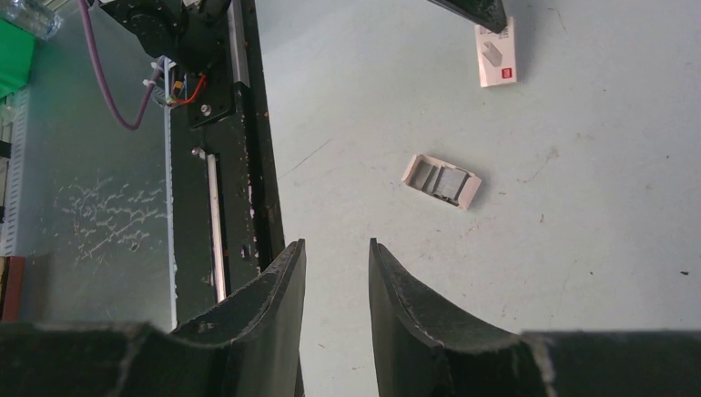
Q1. Given the surface at 167,72 and the surface at 633,308, return the one closer to the camera.
A1. the surface at 633,308

Q2. How far into the scene is the surface at 593,107, counting from the camera?
A2. 32.7 cm

Q3. If I drew a straight line from the surface at 560,218 to the surface at 290,261, how long would it be?
A3. 27.4 cm

Q4. Check whether the distance from the camera to the surface at 191,62 exceeds 100 cm. Answer yes or no.
A4. no

Q5. Give me the range from the camera to the surface at 290,261.
A5. 11.7 cm

Q6. Determine whether the surface at 560,218 or the surface at 407,308 is closer to the camera.
A6. the surface at 407,308

Q7. What's the straight distance from the surface at 167,72 over to the surface at 407,308?
A7. 58.5 cm

